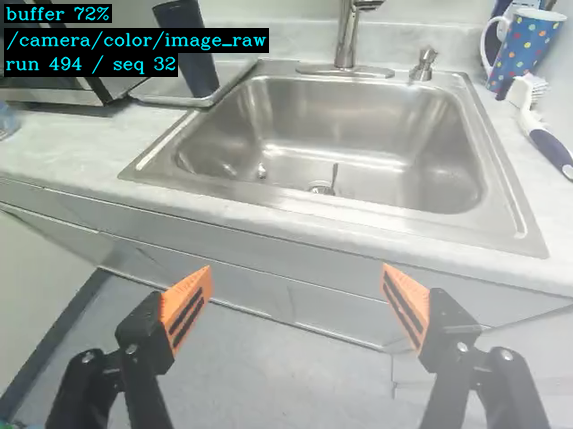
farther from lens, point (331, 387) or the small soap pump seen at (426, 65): Point (331, 387)
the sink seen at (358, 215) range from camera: 29.2 cm
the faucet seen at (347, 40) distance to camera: 49.8 cm
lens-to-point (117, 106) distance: 52.9 cm
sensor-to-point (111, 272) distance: 111.9 cm
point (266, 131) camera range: 68.8 cm
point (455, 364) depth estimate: 9.7 cm
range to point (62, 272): 100.4 cm
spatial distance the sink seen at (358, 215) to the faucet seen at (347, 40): 47.3 cm
